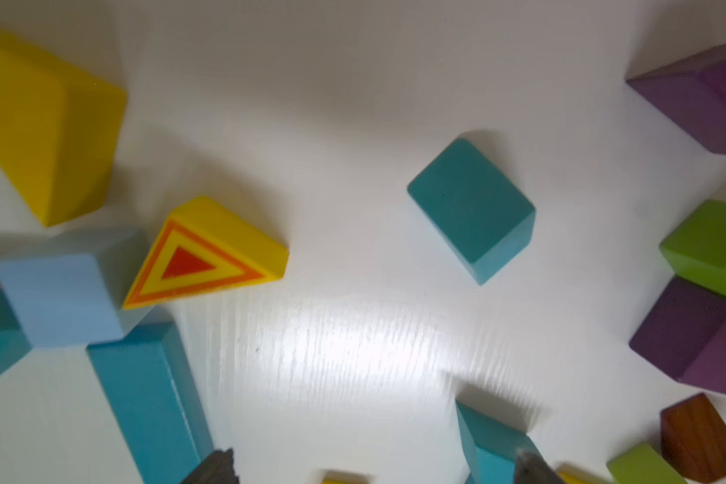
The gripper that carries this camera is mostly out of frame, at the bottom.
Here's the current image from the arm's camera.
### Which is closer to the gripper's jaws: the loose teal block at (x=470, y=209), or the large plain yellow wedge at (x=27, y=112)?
Go with the loose teal block.

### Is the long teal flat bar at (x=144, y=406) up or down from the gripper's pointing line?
For pointing at the long teal flat bar at (x=144, y=406), the required vertical shift in the gripper's frame is down.

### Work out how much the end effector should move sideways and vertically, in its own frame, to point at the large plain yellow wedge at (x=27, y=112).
To line the gripper up with the large plain yellow wedge at (x=27, y=112) in its own frame, it should move 9.3 centimeters to the left and 8.5 centimeters up.

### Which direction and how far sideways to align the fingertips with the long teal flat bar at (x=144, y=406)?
9.9 centimeters to the left, roughly.

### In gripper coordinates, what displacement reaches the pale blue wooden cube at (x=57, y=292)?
The hand-frame displacement from the fingertips to the pale blue wooden cube at (x=57, y=292) is 10.1 centimeters to the left, 3.7 centimeters up and 3.1 centimeters forward.

